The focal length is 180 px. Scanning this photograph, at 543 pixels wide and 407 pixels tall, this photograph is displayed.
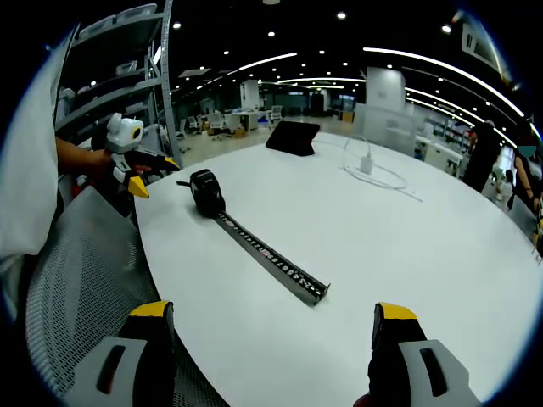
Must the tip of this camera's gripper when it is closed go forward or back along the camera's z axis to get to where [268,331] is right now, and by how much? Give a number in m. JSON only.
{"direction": "forward", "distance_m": 0.038}

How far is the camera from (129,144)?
255 mm

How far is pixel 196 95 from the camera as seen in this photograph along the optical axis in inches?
174.29

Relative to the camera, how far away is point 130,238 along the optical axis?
288 millimetres

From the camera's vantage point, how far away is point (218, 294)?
0.202 m

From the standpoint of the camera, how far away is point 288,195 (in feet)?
1.279

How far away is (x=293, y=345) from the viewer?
0.149m

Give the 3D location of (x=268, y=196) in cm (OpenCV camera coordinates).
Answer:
(-1.1, -4.4, 39.0)

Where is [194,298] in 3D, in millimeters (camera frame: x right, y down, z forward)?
(-100, 103, 195)

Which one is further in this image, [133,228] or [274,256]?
[133,228]

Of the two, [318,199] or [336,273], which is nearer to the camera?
[336,273]

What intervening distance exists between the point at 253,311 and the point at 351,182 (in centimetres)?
39.3

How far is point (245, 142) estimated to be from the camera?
11.633 feet

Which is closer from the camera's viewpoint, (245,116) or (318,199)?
(318,199)

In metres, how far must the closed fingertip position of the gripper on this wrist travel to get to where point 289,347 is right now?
0.076

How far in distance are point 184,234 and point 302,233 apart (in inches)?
8.23

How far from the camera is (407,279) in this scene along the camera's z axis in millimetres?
196

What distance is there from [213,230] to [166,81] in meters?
0.983

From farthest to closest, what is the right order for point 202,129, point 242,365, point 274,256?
point 202,129 → point 274,256 → point 242,365

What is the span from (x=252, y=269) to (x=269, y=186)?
245 mm

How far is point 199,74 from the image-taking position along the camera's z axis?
3882 mm

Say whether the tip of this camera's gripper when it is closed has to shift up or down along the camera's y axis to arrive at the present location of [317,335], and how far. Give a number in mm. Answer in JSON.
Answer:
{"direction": "down", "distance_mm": 64}

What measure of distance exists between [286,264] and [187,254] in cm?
15.6

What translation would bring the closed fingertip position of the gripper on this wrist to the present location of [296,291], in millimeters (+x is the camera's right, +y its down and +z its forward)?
(24, 29, 77)

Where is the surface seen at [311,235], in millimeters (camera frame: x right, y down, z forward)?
(62, 30, 285)

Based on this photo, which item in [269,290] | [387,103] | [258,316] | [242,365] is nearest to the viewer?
[242,365]

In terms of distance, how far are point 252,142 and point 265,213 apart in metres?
3.572
